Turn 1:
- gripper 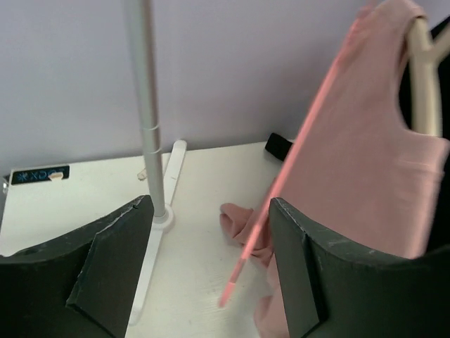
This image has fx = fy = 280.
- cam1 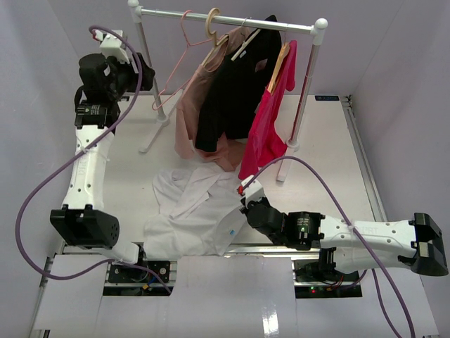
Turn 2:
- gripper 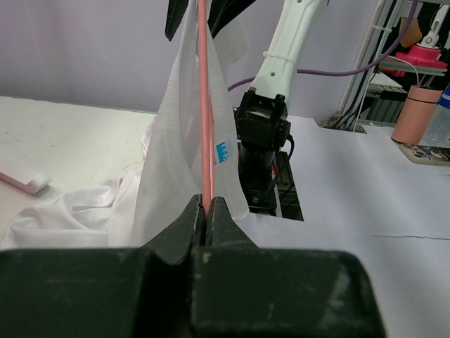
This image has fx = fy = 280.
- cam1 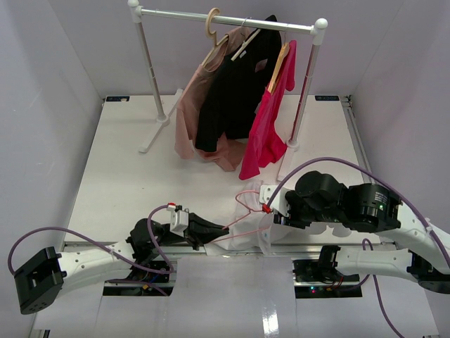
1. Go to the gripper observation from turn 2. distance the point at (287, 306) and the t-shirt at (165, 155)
approx. 16.1 centimetres
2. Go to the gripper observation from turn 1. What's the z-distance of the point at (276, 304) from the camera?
approx. 29.8 centimetres
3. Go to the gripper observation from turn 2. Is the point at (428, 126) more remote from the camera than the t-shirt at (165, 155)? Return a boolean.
true
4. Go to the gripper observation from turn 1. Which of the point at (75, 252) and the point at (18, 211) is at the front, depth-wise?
the point at (75, 252)
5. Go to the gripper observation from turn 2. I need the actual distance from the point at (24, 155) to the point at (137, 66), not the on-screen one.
approx. 34.0 centimetres
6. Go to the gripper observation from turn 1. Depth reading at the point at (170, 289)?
approx. 49.3 centimetres
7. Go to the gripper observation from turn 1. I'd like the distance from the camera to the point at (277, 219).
approx. 13.0 centimetres
